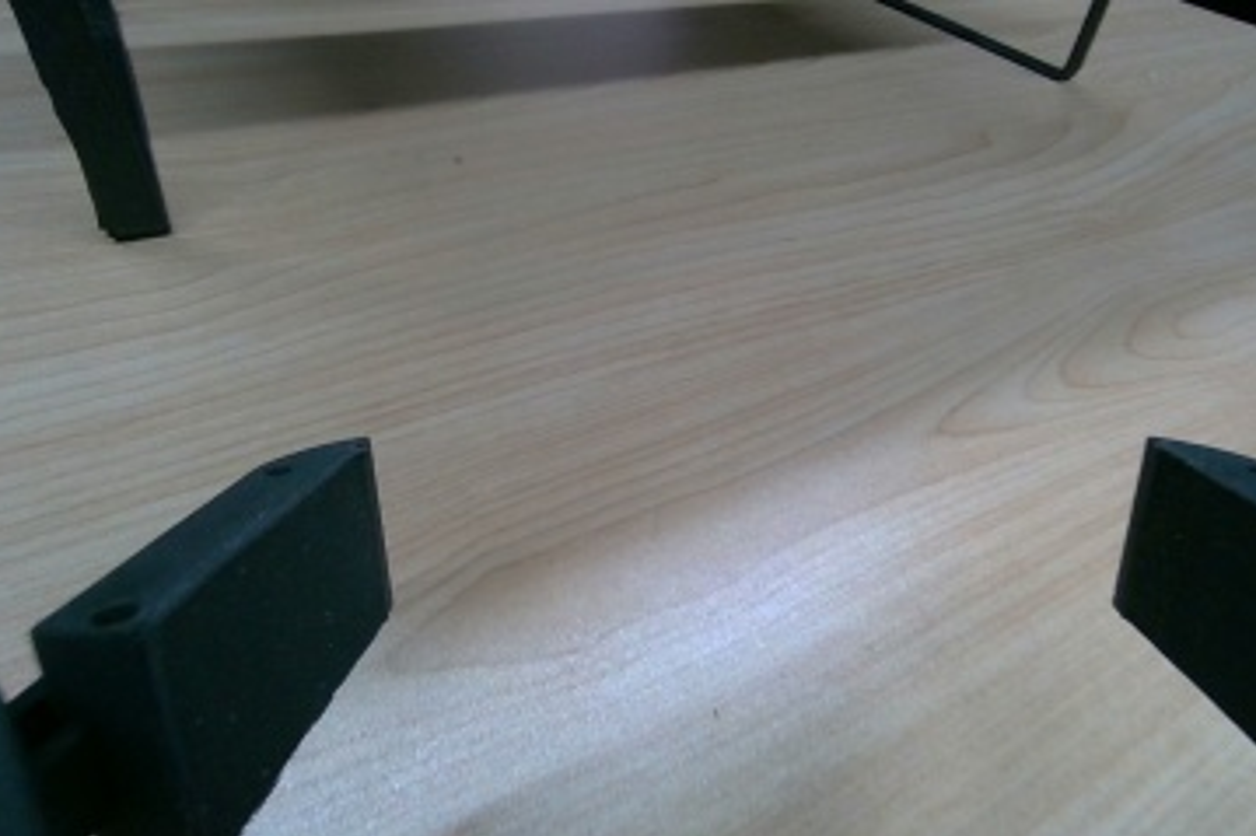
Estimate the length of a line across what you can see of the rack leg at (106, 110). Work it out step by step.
True size ≈ 2.6 cm
Edges: (63, 128), (138, 98)
Apparent size = √((138 − 63)² + (128 − 98)²) = 81 px
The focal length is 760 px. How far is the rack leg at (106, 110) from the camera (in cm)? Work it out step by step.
Distance from the camera = focal length × true size ÷ apparent size = 760 × 2.6 ÷ 81 = 24.4 cm
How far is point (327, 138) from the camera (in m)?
0.365
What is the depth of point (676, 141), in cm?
40.5
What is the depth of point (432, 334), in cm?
26.5
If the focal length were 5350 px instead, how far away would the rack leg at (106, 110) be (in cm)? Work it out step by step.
Distance from the camera = focal length × true size ÷ apparent size = 5350 × 2.6 ÷ 81 = 171.7 cm
